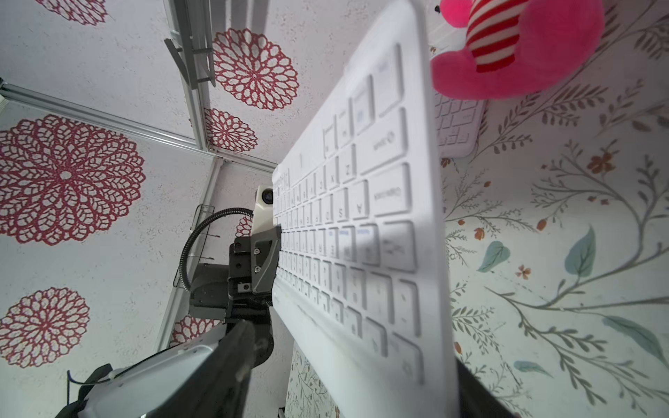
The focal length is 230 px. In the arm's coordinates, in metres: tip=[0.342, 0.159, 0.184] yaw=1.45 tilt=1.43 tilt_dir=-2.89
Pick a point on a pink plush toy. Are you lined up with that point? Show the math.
Pink plush toy: at (530, 39)
Going straight down, the gripper lands at: (594, 368)
Gap right in the image ≈ 0.098 m (as if seen from straight overhead; perspective puts the point's pixel left of the landing spot)
Gap up in the image ≈ 0.160 m
Image right, in the arm's axes = (cos(yaw), sin(yaw)) = (cos(1.45), sin(1.45)) = (0.121, 0.993)
Image up, in the arm's axes = (-sin(yaw), cos(yaw)) = (-0.993, 0.121)
Move = gap right × image right + gap up × image up = 0.098 × (0.121, 0.993) + 0.160 × (-0.993, 0.121) = (-0.147, 0.117) m
Goal = tip + move = (0.342, 0.159) + (-0.147, 0.117) = (0.195, 0.276) m
Length of the move = √((-0.147)² + 0.117²) = 0.188 m
Lined up (within 0.02 m)? 0.188 ≥ 0.02, so no
